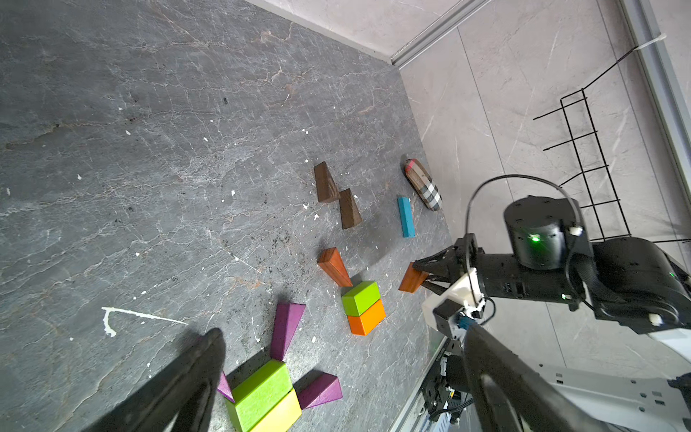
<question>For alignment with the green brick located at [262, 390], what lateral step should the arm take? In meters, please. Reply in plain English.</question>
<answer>It comes to 0.085 m left.</answer>
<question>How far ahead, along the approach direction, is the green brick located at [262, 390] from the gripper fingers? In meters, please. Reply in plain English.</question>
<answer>The green brick located at [262, 390]: 0.081 m.</answer>
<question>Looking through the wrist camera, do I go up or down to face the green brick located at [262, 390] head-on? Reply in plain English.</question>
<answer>The answer is down.</answer>
